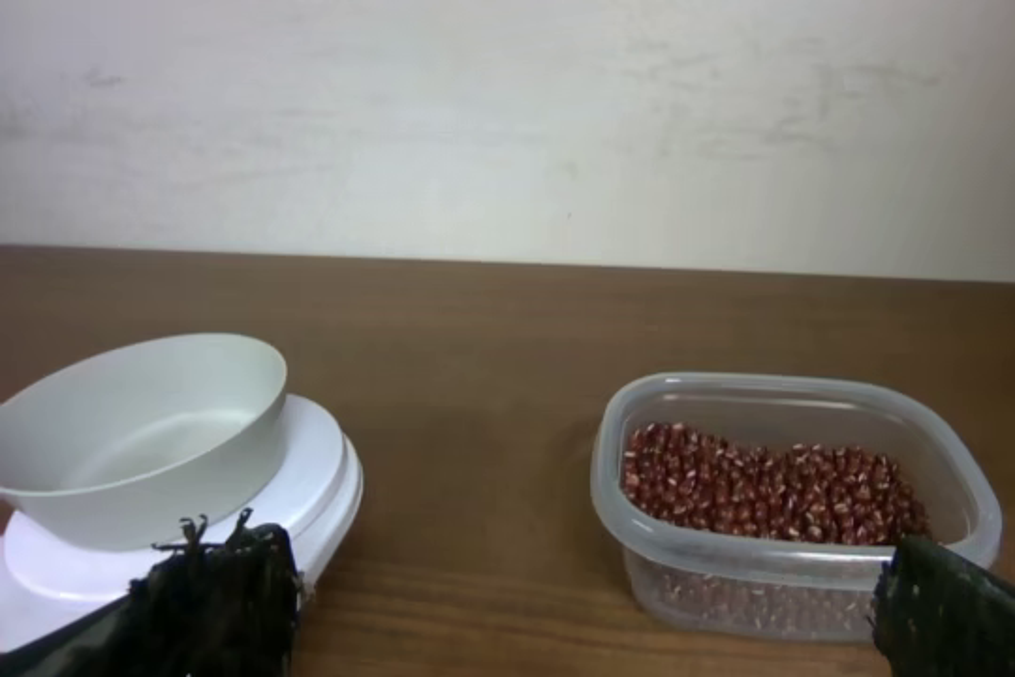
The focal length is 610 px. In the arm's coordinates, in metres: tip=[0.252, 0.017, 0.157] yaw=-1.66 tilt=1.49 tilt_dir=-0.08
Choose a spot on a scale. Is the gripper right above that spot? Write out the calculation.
Scale: at (64, 580)
Where the gripper would land: below the picture
Gap right in the picture ≈ -0.221 m
Gap up in the picture ≈ 0.101 m
Picture right, in the arm's axes = (cos(yaw), sin(yaw)) = (cos(-1.66), sin(-1.66)) = (-0.089, -0.996)
Picture up, in the arm's axes = (-sin(yaw), cos(yaw)) = (0.996, -0.089)
Move = gap right × picture right + gap up × picture up = -0.221 × (-0.089, -0.996) + 0.101 × (0.996, -0.089) = (0.120, 0.211) m
Goal = tip + move = (0.252, 0.017) + (0.120, 0.211) = (0.372, 0.228) m
Length of the move = √(0.120² + 0.211²) = 0.243 m
Lined up (within 0.02 m)? 0.243 ≥ 0.02, so no
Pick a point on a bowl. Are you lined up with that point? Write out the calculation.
Bowl: at (140, 435)
Where the gripper would land: below the picture
Gap right in the picture ≈ -0.242 m
Gap up in the picture ≈ 0.183 m
Picture right, in the arm's axes = (cos(yaw), sin(yaw)) = (cos(-1.66), sin(-1.66)) = (-0.089, -0.996)
Picture up, in the arm's axes = (-sin(yaw), cos(yaw)) = (0.996, -0.089)
Move = gap right × picture right + gap up × picture up = -0.242 × (-0.089, -0.996) + 0.183 × (0.996, -0.089) = (0.204, 0.225) m
Goal = tip + move = (0.252, 0.017) + (0.204, 0.225) = (0.456, 0.242) m
Length of the move = √(0.204² + 0.225²) = 0.304 m
Lined up (within 0.02 m)? 0.304 ≥ 0.02, so no
